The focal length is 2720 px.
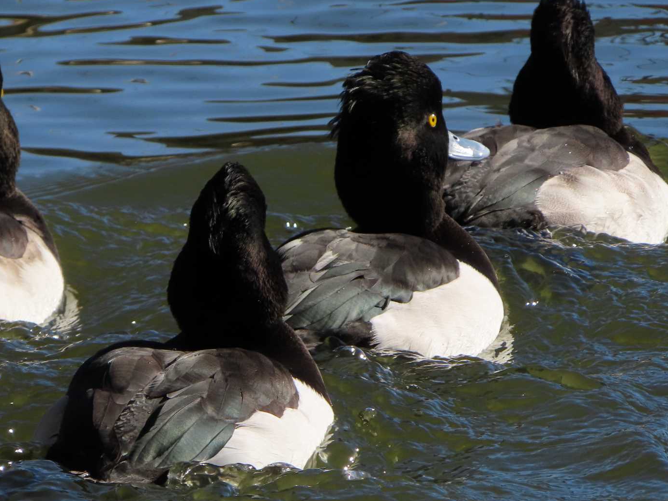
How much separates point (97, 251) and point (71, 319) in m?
1.82

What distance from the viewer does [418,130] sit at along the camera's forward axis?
13389mm

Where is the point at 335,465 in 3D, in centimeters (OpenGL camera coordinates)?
(0, -83, -1053)

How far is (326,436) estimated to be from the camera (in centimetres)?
1089

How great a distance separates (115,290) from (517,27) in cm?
901

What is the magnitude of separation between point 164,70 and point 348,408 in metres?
10.9

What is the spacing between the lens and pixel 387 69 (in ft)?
43.1

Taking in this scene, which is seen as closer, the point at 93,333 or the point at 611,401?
the point at 611,401

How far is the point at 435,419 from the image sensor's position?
11301 mm

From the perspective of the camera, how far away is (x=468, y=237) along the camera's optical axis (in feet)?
45.7

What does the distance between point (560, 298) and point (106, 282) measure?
266cm

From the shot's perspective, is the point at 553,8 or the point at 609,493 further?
the point at 553,8

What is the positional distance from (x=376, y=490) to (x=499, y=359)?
9.30 feet

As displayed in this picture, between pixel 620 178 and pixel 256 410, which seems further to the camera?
pixel 620 178

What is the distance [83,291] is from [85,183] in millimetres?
3073

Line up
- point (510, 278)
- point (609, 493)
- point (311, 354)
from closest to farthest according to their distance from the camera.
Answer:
point (609, 493) → point (311, 354) → point (510, 278)

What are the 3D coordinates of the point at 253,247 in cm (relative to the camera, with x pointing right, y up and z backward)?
(-31, 1, -1061)

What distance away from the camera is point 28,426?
11226 mm

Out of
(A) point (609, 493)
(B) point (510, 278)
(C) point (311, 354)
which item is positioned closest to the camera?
(A) point (609, 493)

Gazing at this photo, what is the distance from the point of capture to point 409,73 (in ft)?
43.3

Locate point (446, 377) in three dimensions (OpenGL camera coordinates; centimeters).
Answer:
(51, -57, -1231)

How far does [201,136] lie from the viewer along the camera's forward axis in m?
19.5

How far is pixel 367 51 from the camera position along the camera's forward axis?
22.0 meters
